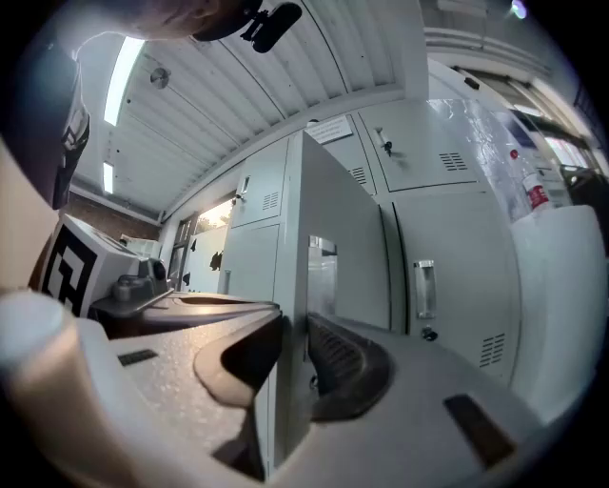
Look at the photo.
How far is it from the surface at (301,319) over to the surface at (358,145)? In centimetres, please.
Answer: ~50cm
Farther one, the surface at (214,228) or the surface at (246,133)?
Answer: the surface at (214,228)
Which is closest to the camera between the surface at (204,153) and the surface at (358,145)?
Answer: the surface at (358,145)
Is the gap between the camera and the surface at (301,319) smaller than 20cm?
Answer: yes
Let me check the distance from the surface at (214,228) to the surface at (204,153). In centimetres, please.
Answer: ~115cm
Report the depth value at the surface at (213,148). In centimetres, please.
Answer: ~161cm
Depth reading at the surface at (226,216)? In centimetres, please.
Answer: ~205cm
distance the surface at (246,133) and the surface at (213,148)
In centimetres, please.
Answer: ~55cm
